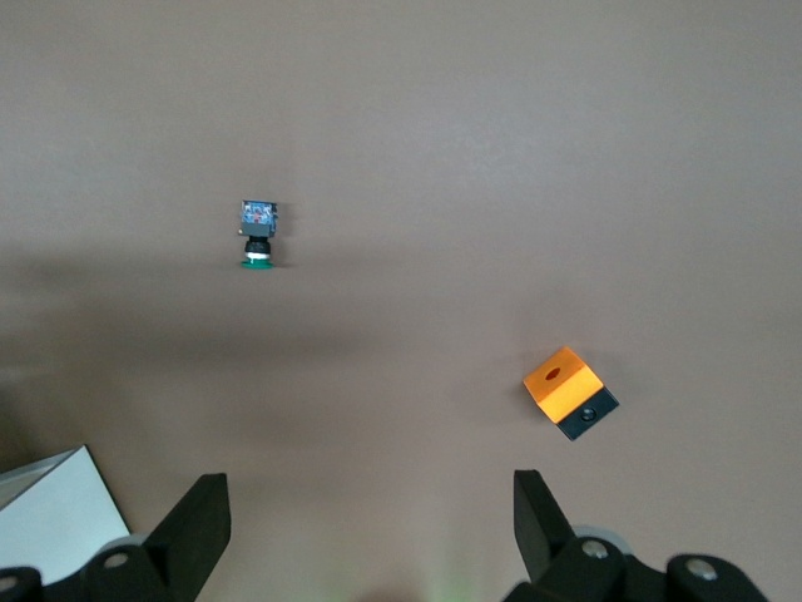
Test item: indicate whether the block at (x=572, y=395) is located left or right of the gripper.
Right

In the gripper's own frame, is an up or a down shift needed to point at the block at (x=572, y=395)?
Down

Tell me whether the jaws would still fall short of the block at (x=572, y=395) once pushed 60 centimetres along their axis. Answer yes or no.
No

